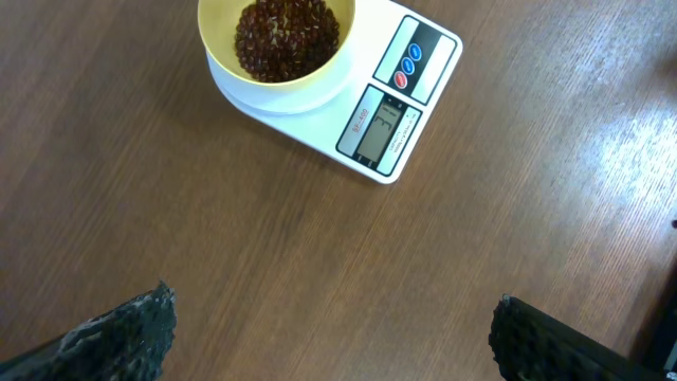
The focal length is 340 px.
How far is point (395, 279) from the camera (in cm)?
31.3
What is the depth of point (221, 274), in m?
0.324
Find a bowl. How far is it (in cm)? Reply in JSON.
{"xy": [217, 33], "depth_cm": 27.4}
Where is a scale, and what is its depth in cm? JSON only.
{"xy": [355, 115], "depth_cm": 30.7}
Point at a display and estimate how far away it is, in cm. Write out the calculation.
Pixel: (384, 123)
Edges: (366, 156), (392, 107)
Size in the image = √((392 − 366)² + (156 − 107)²) = 55 px
True size ≈ 5.1 cm
Distance from the camera = focal length × true size ÷ size in the image = 340 × 5.1 ÷ 55 = 31.5 cm
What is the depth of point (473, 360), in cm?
30.2
